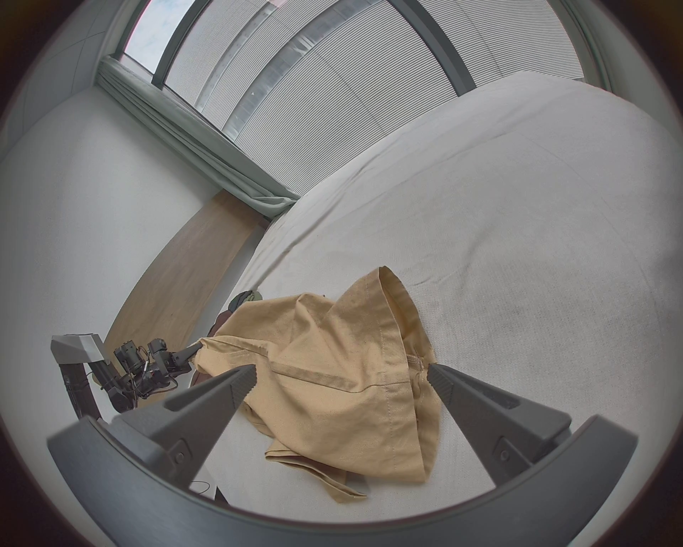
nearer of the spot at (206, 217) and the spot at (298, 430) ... the spot at (298, 430)
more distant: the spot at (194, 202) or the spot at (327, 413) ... the spot at (194, 202)
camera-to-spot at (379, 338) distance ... 171 millimeters
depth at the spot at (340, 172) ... 931 millimeters
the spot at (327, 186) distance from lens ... 912 millimeters
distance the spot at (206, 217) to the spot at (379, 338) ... 1360 millimeters
